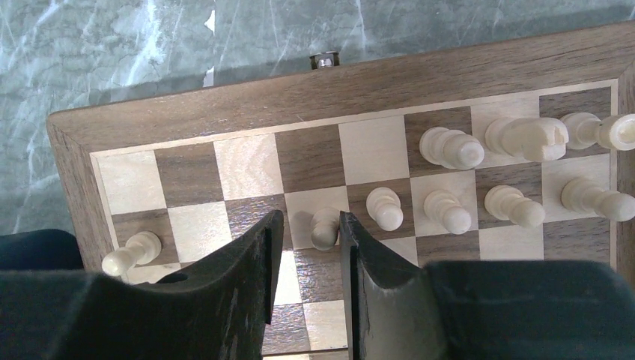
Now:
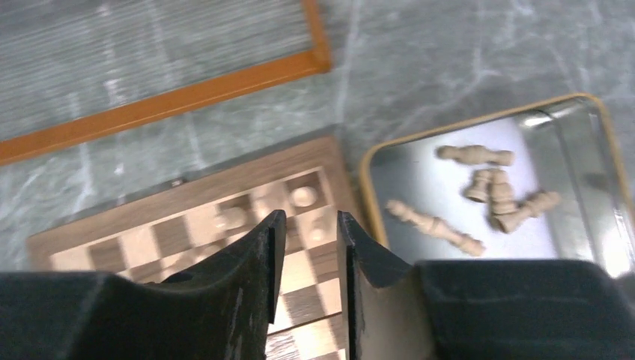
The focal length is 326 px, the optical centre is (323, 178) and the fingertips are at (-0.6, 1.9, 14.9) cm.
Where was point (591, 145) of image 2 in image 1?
out of view
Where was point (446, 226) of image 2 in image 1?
out of view
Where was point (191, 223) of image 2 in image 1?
[351, 142]
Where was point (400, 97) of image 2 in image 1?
out of view
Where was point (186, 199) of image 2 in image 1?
[342, 95]
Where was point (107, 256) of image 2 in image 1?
[193, 172]
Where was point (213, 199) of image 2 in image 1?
[396, 104]
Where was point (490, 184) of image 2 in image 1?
out of view
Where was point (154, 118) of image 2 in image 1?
out of view
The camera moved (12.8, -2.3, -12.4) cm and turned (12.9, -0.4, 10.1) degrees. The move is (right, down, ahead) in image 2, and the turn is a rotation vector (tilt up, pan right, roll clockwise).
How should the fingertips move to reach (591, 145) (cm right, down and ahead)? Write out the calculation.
In image 1: out of view, so can't triangulate
Depth by eye ≈ 25.2 cm
Right of the camera ≈ 21.0 cm
Down from the camera ≈ -2.6 cm
Offset = (right, down, depth) - fingertips = (21.0, -2.6, 25.2) - (-0.6, 1.9, 14.9) = (21.6, -4.5, 10.3) cm
Between the fingers? no
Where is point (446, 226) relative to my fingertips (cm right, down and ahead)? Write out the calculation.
In image 1: out of view, so can't triangulate
Depth by eye ≈ 28.3 cm
Right of the camera = (x - centre x) · depth / focal length = (446 - 323) · 28.3 / 326 = 10.7 cm
Down from the camera = (y - centre y) · depth / focal length = (226 - 178) · 28.3 / 326 = 4.2 cm
Offset = (right, down, depth) - fingertips = (10.7, 4.2, 28.3) - (-0.6, 1.9, 14.9) = (11.3, 2.3, 13.4) cm
Between the fingers? no
